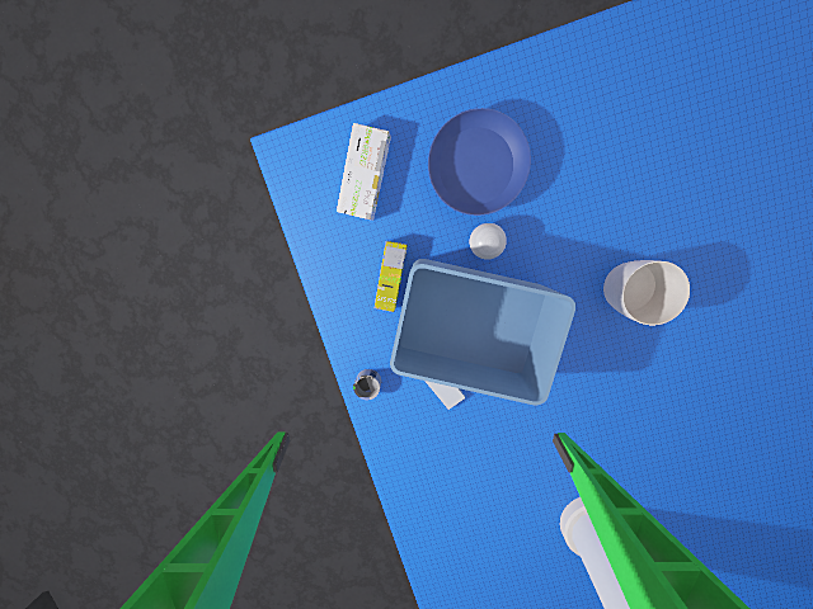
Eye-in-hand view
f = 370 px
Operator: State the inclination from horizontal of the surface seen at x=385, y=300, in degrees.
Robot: 0
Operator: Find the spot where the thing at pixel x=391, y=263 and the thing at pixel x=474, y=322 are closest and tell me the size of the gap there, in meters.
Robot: 0.009
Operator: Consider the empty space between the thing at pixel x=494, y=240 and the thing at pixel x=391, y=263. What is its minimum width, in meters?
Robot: 0.075
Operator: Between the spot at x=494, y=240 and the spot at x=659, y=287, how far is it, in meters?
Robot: 0.218
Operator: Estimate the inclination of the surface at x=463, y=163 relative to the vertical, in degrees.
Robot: 90
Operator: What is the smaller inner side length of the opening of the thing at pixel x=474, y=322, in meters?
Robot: 0.116
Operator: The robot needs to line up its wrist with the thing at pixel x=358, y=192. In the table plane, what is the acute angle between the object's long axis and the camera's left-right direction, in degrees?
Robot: 77
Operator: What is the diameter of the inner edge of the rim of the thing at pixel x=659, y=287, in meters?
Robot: 0.069
